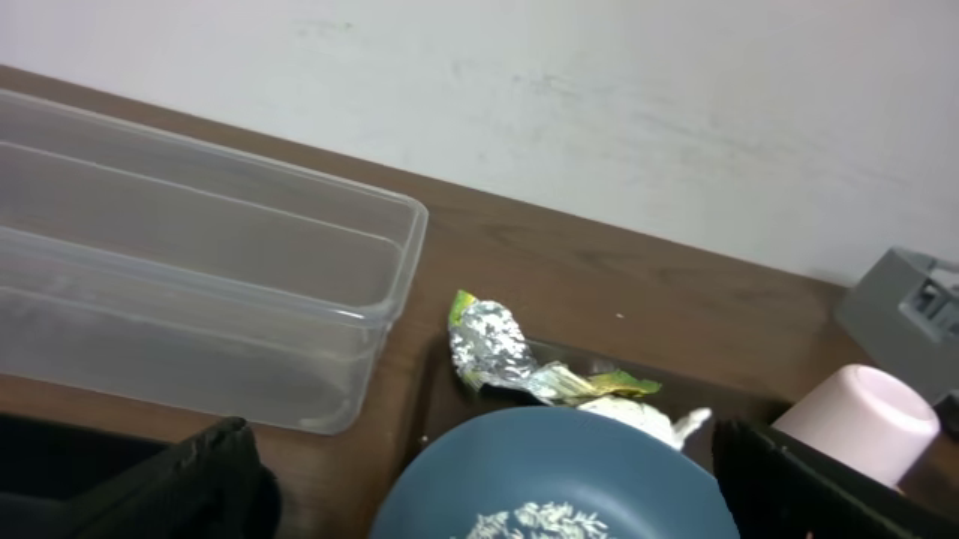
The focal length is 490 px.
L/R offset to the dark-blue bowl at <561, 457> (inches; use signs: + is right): +1.7
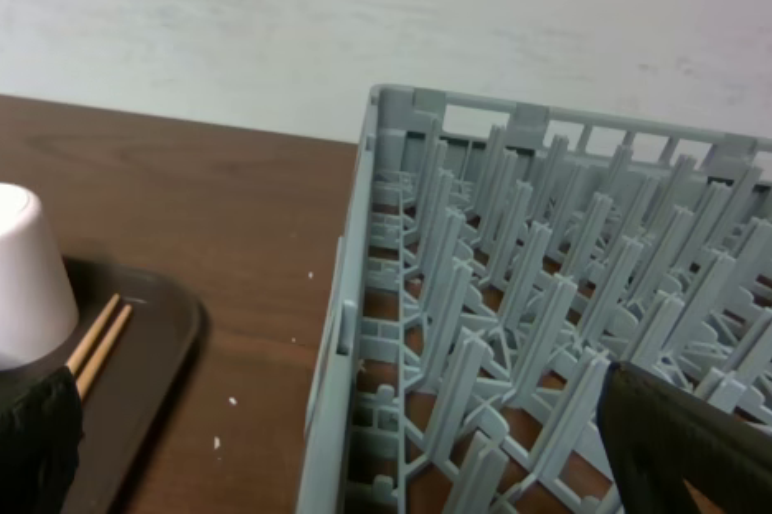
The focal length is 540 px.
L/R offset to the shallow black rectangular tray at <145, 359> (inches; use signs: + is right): -4.2
